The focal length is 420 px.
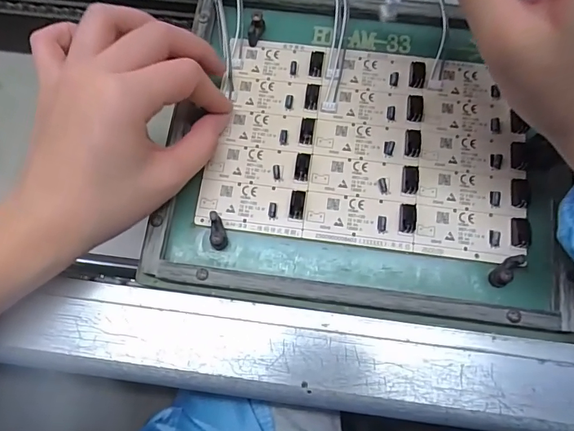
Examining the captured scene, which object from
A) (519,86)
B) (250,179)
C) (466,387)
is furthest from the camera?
(250,179)

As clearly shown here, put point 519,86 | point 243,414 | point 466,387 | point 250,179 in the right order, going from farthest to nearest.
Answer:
point 243,414 > point 250,179 > point 466,387 > point 519,86

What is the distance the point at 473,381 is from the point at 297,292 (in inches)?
4.01

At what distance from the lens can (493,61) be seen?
0.174 m

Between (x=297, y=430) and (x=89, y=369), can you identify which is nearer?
(x=89, y=369)

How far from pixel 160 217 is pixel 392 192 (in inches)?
5.43

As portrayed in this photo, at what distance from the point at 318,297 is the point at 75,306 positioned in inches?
5.25

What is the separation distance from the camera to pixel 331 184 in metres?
0.256

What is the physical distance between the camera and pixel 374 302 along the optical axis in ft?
0.753

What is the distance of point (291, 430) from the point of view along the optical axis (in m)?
0.414

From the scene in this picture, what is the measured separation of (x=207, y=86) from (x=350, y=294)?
138 mm

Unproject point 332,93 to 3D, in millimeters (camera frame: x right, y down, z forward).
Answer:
(29, -78, 270)

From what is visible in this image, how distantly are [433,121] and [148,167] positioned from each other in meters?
0.174

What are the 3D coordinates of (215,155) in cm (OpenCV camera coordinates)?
(-4.5, -3.7, 26.1)

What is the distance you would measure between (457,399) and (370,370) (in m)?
0.046

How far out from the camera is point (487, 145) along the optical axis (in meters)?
0.260

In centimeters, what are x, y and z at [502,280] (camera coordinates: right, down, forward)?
(11.8, 3.5, 23.1)

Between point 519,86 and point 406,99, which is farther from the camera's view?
point 406,99

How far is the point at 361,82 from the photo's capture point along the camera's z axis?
0.273 meters

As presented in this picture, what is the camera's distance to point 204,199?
0.838 ft

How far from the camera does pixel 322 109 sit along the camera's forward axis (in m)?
0.267

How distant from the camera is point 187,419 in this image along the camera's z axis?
433 millimetres

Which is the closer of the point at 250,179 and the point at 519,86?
the point at 519,86
